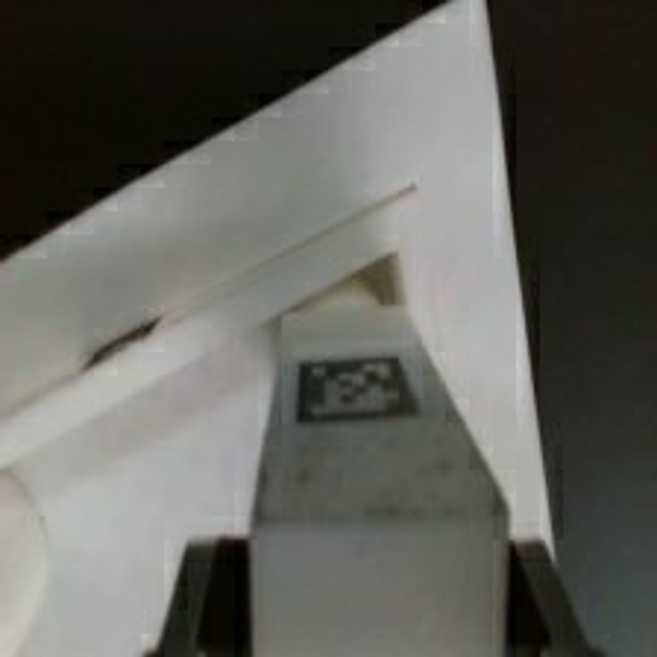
Which is closer to where the photo was taken from, the panel located at (324, 206) or the spot at (632, 461)? If it isn't there, say 'none'.
panel located at (324, 206)
What's the depth of the leg located at (13, 564) in this frame? Report lengths in cm. If it isn't there, say 'none'.
13.7
Between the spot at (479, 327) and the spot at (36, 599), how far is it? Report lengths in cm.
13.7
quick q: the spot at (596, 142) under 8.9 cm from the cam? Return a boolean.
false
